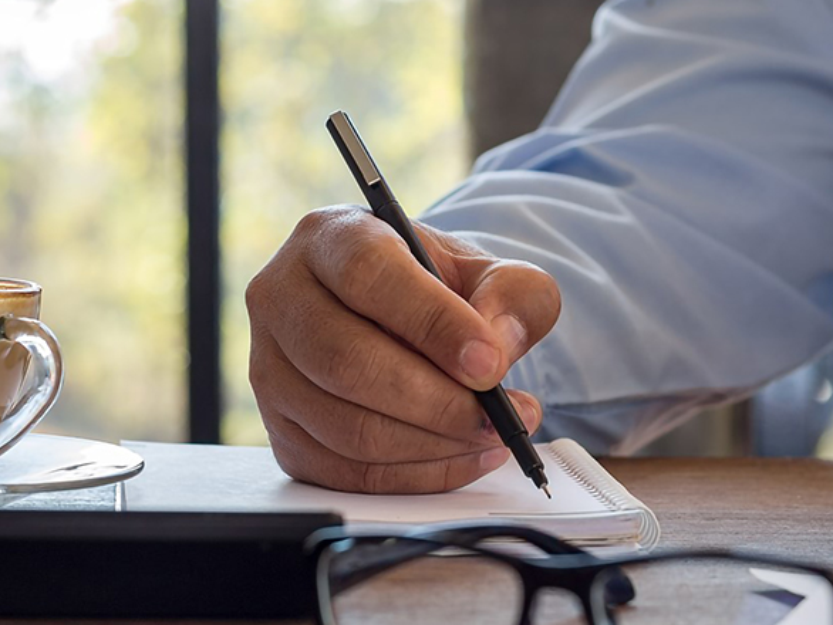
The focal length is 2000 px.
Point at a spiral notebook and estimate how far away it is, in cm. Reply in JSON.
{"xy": [486, 496], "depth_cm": 72.8}
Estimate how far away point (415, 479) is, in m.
0.735
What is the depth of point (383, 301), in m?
0.720
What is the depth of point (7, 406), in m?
0.718
